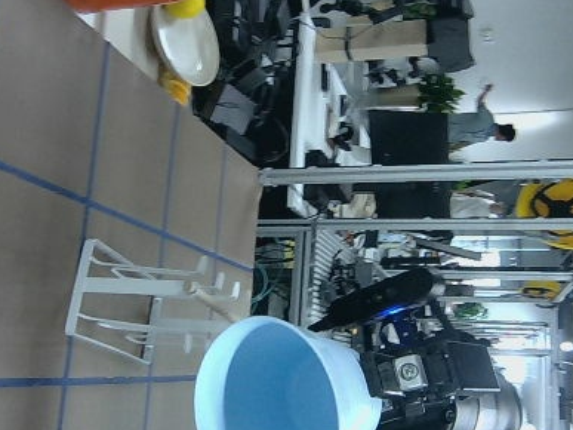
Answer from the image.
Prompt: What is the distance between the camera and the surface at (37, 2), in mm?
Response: approximately 820 millimeters

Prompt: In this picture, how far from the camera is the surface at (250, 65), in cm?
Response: approximately 151.9 centimeters

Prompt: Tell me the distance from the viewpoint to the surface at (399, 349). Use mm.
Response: approximately 430 millimeters

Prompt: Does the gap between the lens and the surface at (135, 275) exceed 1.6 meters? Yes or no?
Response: no

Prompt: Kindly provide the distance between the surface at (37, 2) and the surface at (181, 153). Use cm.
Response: approximately 41.2 centimeters

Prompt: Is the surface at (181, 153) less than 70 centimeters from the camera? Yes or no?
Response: no

